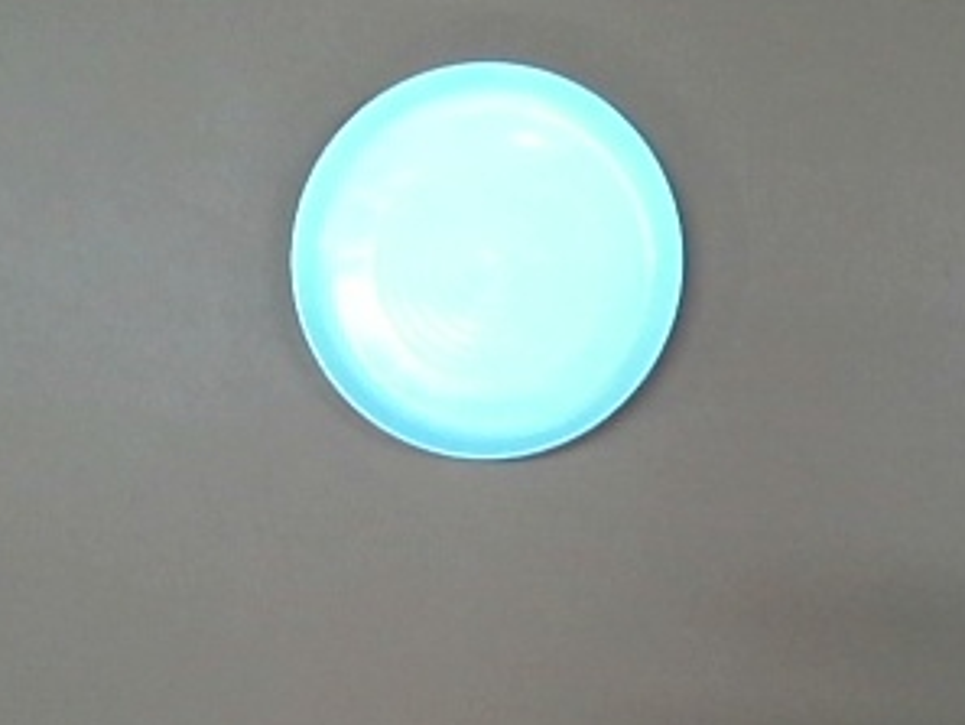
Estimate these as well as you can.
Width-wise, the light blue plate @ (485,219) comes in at 18.3 centimetres.
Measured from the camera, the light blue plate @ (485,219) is 59.9 centimetres away.
